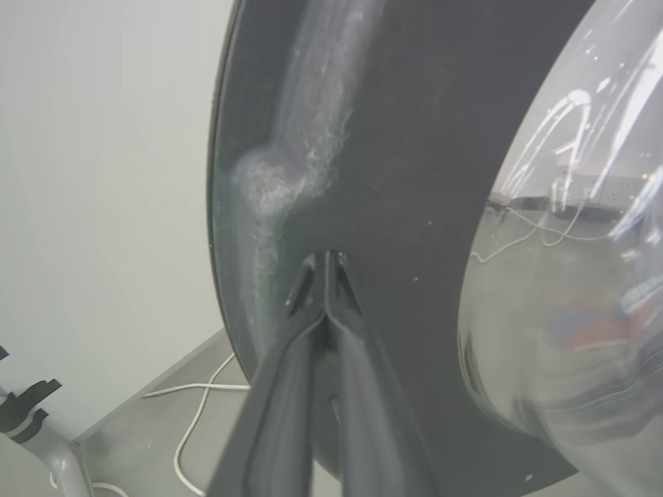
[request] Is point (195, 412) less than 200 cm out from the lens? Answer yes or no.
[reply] yes
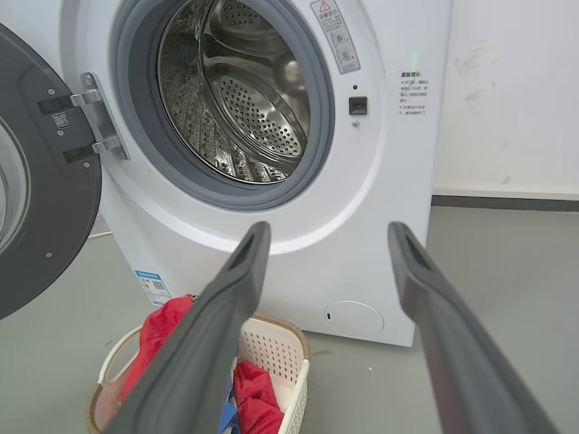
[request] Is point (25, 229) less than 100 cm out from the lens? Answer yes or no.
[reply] yes
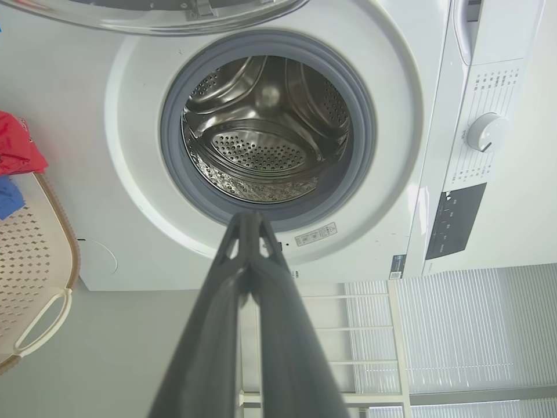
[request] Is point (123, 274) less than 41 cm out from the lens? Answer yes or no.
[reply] no
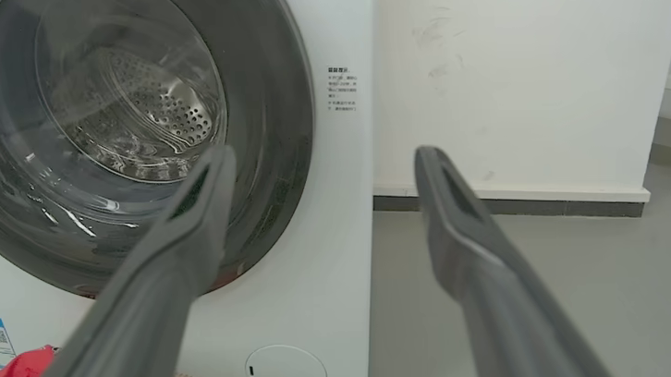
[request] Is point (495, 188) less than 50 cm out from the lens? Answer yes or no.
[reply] no
